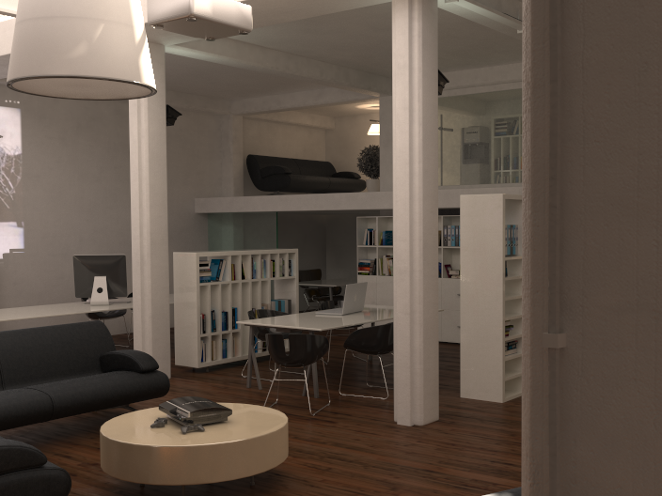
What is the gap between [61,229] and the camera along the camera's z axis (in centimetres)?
1715

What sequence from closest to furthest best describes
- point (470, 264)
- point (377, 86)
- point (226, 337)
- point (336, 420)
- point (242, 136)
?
point (336, 420)
point (470, 264)
point (226, 337)
point (377, 86)
point (242, 136)

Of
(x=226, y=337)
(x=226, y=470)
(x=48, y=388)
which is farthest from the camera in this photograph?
(x=226, y=337)

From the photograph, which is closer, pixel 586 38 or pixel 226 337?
pixel 586 38

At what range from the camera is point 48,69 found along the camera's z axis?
25.1ft

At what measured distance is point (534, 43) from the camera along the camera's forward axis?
5.52ft

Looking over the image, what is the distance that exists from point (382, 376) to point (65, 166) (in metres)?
8.42

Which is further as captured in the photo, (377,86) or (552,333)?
(377,86)

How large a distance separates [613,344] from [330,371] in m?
11.7

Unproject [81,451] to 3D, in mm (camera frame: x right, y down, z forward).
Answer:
(-2559, 2093, 8689)

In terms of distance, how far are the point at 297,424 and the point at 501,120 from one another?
850 cm

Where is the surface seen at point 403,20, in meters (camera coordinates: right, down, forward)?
(0.82, -2.56, 9.40)

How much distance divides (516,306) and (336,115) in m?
12.7

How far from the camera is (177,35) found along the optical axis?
11936 millimetres

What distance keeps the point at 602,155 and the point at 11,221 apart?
16.1 m

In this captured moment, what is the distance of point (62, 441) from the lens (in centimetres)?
914

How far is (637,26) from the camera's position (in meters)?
1.55

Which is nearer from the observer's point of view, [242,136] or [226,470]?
[226,470]

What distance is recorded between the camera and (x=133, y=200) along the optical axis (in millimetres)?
12500

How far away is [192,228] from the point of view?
65.0 feet

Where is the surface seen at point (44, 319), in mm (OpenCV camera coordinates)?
(-5664, 1431, 16876)

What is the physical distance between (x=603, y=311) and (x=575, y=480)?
0.35m

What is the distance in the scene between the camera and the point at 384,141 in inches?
688
